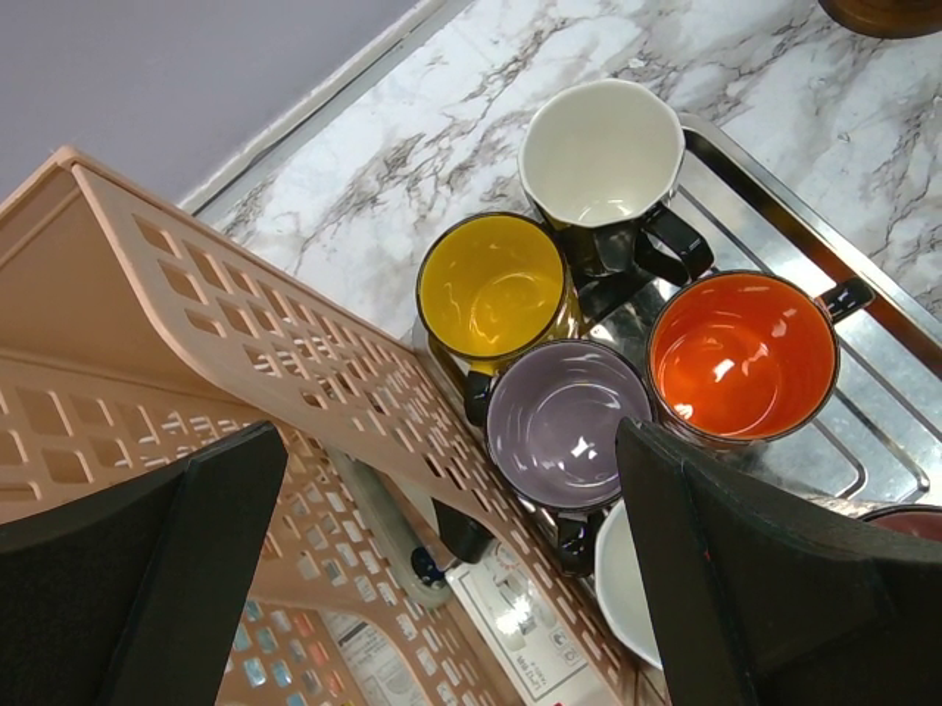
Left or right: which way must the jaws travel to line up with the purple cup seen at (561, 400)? right
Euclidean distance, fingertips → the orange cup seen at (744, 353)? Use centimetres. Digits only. 26.5
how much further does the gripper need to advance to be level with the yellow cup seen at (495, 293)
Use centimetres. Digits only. 21.4
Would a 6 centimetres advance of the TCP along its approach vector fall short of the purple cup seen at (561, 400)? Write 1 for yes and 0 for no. 1
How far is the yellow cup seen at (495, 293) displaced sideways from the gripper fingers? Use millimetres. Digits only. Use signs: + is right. +22
